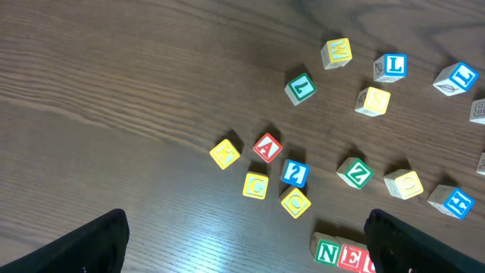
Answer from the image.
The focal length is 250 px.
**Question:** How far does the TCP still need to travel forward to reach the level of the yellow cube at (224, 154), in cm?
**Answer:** 21.2

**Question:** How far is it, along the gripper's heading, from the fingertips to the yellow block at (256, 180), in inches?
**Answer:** 7.7

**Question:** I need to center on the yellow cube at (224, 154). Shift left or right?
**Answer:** left

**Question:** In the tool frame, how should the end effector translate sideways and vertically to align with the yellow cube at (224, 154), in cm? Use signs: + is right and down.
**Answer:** [-2.6, 9.2]

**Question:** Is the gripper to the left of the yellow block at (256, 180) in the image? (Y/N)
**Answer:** Y

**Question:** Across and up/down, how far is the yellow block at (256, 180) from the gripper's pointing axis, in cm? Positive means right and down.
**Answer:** [1.6, 12.2]

